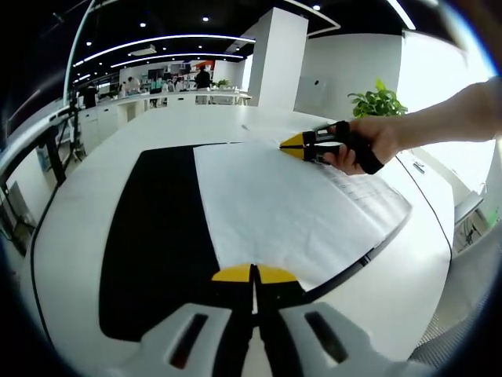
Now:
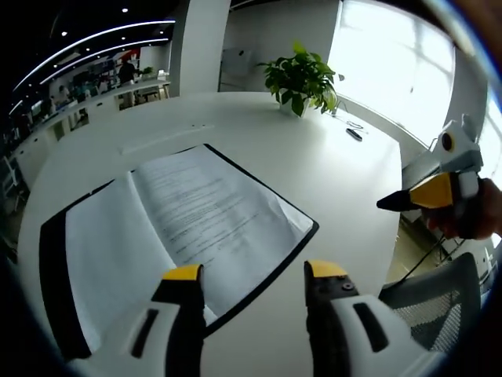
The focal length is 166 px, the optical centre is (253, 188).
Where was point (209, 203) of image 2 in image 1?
hidden
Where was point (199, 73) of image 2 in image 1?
[277, 94]
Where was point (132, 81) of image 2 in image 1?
[209, 88]
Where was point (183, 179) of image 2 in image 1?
hidden
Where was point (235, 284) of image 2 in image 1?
[385, 220]
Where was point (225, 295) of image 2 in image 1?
[382, 224]
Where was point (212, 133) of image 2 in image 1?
hidden
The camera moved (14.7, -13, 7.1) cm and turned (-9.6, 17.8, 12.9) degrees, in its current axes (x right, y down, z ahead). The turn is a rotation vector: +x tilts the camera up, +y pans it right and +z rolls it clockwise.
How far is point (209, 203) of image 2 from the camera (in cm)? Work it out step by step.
Same point in image 1: hidden, so can't triangulate
Estimated depth ≈ 23.9 cm
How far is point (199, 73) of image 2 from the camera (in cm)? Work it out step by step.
Same point in image 1: (277, 94)
Lens distortion: too large to triangulate
Estimated depth ≈ 217.7 cm
